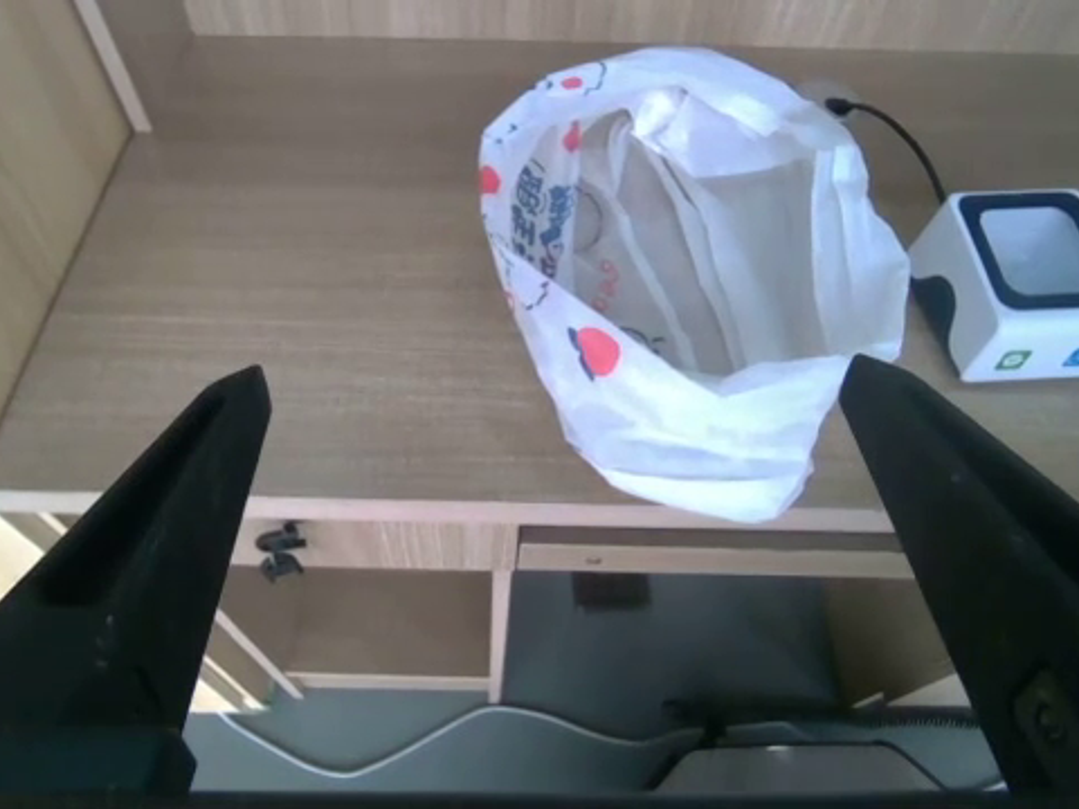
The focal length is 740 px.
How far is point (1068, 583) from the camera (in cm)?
8.0
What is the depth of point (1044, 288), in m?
0.442
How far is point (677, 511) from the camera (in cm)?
42.2
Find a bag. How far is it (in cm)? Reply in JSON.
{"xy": [700, 259], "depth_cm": 51.3}
